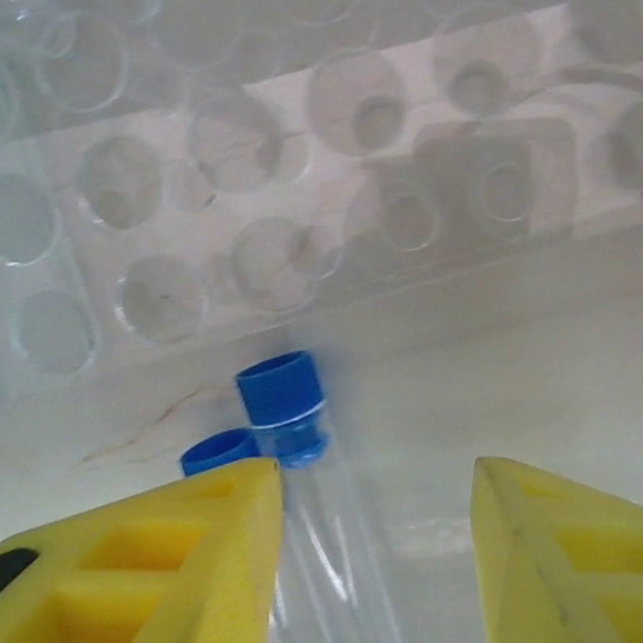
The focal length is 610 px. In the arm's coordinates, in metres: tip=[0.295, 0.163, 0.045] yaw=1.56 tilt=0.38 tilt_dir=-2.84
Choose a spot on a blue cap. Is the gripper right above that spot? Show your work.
Blue cap: at (223, 449)
Going straight down, the gripper lands at: (396, 419)
Error right in the picture ≈ -0.035 m
Error up in the picture ≈ -0.006 m
Picture right, in the arm's axes = (cos(yaw), sin(yaw)) = (cos(1.56), sin(1.56)) = (0.011, 1.000)
Picture up, in the arm's axes = (-sin(yaw), cos(yaw)) = (-1.000, 0.011)
Move = error right × picture right + error up × picture up = -0.035 × (0.011, 1.000) + (-0.006) × (-1.000, 0.011) = (0.006, -0.035) m
New position = tip + move = (0.295, 0.163) + (0.006, -0.035) = (0.301, 0.128) m
Distance to move = √(0.006² + (-0.035)²) = 0.036 m
Lined up (within 0.02 m)? 0.036 ≥ 0.02, so no
